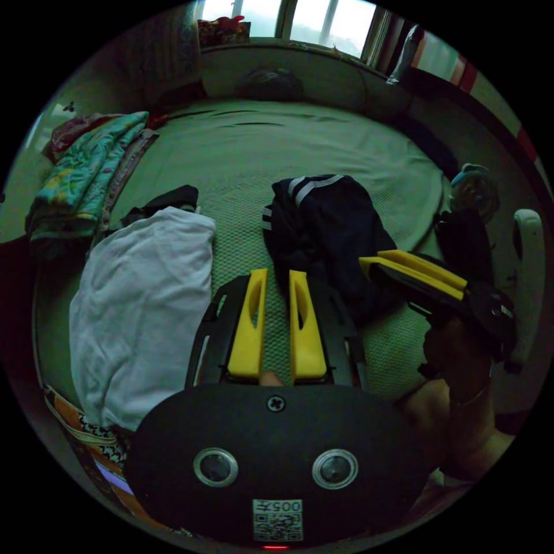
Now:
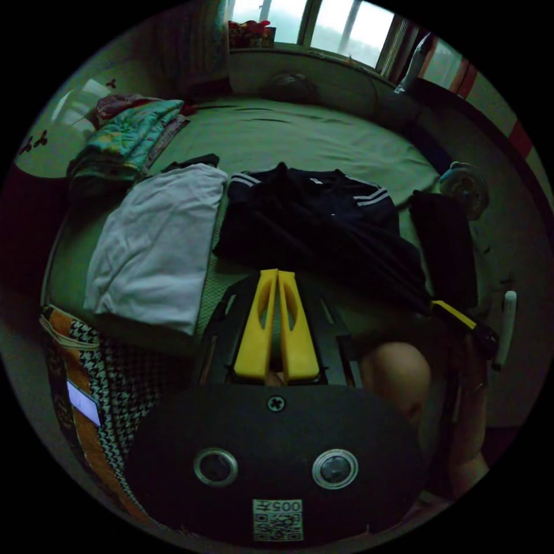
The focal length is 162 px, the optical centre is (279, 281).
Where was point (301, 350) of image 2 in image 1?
moved
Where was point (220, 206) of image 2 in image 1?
[214, 278]
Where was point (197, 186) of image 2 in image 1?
[171, 253]
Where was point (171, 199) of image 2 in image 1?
[139, 283]
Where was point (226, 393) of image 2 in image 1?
on the gripper
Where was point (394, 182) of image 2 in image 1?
[413, 194]
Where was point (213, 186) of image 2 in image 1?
[196, 249]
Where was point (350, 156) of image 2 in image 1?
[363, 166]
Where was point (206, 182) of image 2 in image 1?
[185, 244]
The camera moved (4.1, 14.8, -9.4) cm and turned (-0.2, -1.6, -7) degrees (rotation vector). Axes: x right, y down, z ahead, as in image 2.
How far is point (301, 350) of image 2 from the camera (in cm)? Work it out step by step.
Match in image 1: it moved, so can't triangulate
Depth by eye: about 7.1 cm
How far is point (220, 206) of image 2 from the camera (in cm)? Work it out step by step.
Match in image 1: (214, 278)
Lens distortion: too large to triangulate
Depth by eye: about 32.0 cm
